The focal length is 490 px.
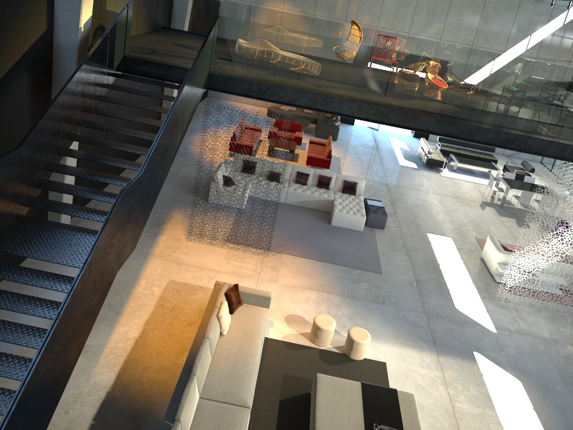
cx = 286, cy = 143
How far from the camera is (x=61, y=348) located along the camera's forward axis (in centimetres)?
515

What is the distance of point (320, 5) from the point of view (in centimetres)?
2139

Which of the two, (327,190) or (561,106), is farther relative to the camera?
(327,190)

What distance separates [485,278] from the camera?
1178 centimetres

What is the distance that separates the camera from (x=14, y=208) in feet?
22.7

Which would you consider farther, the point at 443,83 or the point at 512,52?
the point at 512,52

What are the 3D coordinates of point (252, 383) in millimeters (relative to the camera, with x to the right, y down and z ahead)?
(-484, 3436, 7017)

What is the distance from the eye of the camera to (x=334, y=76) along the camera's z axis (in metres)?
15.5

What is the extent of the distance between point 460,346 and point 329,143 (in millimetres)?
8955

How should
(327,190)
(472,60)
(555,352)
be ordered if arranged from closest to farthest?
(555,352)
(327,190)
(472,60)

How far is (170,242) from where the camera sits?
35.3ft

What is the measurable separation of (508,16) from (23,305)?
68.6 feet

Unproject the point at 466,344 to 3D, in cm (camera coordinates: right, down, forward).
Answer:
(341, 381, 931)

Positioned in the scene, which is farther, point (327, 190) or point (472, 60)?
point (472, 60)

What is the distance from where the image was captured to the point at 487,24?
21.1 meters

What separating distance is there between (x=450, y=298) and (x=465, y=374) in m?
2.29

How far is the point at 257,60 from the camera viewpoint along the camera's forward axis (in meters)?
17.7

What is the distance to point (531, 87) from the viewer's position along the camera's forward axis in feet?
66.8

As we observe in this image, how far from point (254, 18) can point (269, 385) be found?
82.8 ft

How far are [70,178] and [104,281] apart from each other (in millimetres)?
4355

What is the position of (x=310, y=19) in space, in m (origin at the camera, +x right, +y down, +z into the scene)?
(1.38, -7.19, 28.53)

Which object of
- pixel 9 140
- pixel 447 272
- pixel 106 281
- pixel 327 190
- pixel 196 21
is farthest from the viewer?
pixel 196 21

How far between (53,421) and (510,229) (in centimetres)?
1295
